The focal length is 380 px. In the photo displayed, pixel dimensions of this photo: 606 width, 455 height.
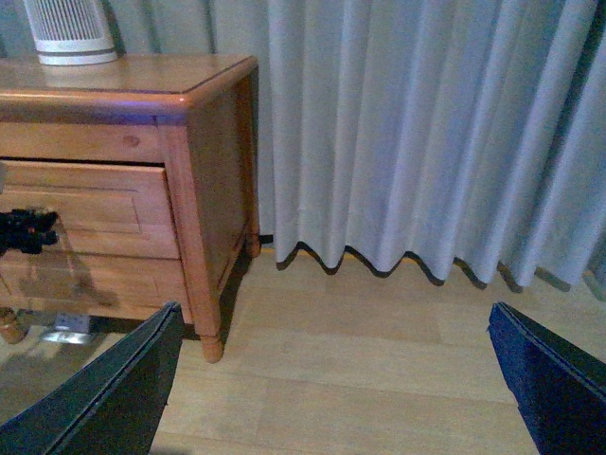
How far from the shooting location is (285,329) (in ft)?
2.671

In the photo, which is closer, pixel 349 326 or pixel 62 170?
pixel 62 170

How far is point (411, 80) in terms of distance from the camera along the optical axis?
0.716 m

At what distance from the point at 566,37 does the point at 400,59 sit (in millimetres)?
281

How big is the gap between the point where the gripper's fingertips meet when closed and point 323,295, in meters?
0.823

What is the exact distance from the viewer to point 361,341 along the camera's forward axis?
0.789 m

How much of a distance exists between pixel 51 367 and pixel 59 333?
93mm

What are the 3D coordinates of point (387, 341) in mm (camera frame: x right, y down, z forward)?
(177, 230, 790)

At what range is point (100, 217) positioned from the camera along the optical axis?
552 millimetres

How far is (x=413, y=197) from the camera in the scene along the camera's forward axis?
2.826 feet

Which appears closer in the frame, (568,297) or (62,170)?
(62,170)

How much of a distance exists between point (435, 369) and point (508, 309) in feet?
2.336

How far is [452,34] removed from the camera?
2.248 ft

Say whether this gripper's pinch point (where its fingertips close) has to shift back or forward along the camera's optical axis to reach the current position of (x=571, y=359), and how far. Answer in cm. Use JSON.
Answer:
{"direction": "back", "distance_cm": 2.4}

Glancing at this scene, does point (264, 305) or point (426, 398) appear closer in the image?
point (426, 398)

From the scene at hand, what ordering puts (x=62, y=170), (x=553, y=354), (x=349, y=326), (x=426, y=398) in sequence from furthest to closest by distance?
(x=349, y=326), (x=426, y=398), (x=62, y=170), (x=553, y=354)

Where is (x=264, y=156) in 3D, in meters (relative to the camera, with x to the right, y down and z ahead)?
(-0.089, -0.174, 0.874)

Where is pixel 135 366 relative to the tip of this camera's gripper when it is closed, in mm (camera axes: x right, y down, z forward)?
(-42, 5, -24)

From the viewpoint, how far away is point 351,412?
2.136ft

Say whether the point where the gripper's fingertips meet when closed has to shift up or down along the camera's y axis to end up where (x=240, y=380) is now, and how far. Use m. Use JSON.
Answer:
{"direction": "down", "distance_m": 0.255}

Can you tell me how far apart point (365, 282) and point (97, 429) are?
0.916m

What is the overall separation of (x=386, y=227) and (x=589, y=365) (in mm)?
835

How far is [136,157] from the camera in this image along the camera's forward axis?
0.502m

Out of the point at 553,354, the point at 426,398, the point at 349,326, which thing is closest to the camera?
the point at 553,354

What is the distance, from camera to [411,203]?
868mm

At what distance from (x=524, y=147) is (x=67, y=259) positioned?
0.859 metres

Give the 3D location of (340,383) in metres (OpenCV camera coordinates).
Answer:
(0.070, 0.283, 0.703)
